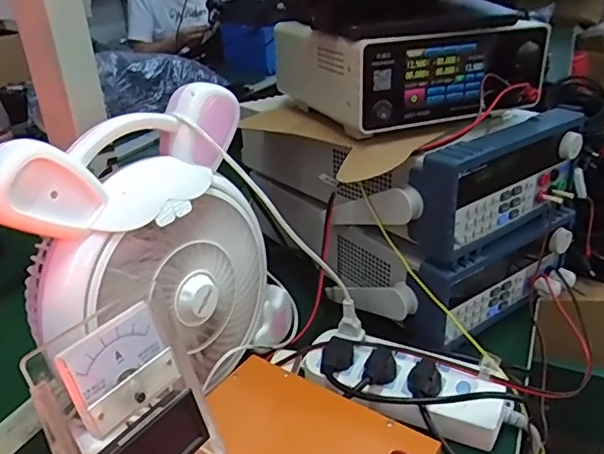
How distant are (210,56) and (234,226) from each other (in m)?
2.15

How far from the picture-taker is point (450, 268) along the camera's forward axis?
51.0cm

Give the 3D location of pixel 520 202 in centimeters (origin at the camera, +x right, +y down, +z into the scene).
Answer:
(23.0, -2.5, 56.4)

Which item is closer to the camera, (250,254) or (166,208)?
(166,208)

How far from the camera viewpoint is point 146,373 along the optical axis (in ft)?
1.09

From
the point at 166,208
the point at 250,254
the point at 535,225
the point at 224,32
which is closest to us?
the point at 166,208

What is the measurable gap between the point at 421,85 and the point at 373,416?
306 mm

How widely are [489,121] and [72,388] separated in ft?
1.65

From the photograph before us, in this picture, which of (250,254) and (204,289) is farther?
(250,254)

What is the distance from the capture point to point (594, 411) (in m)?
1.07

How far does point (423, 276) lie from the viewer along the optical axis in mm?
532

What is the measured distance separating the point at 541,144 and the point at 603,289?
0.65 meters

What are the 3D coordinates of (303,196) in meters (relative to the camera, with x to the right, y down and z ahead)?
(0.001, -0.038, 0.673)

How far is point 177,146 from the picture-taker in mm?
447

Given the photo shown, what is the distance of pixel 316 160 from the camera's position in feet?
2.02

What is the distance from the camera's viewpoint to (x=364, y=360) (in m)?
0.52

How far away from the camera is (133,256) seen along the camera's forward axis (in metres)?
0.41

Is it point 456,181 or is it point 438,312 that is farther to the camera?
point 438,312

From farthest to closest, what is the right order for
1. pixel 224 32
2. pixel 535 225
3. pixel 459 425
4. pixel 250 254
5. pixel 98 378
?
1. pixel 224 32
2. pixel 535 225
3. pixel 250 254
4. pixel 459 425
5. pixel 98 378

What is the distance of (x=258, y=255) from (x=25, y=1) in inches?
11.50

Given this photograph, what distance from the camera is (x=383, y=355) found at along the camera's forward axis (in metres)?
0.50

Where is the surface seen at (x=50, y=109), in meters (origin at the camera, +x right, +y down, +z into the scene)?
(-0.224, -0.104, 0.479)

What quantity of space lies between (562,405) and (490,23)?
87.0 centimetres
